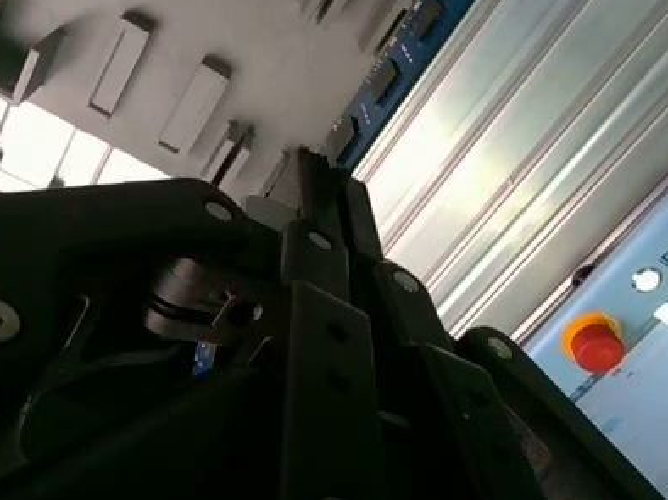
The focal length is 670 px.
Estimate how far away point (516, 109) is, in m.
0.380
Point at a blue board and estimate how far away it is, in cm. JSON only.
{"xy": [372, 116], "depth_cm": 16.8}
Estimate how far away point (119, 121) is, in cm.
38.4
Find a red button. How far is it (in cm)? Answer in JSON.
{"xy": [599, 350], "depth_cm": 40.2}
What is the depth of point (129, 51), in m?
0.354
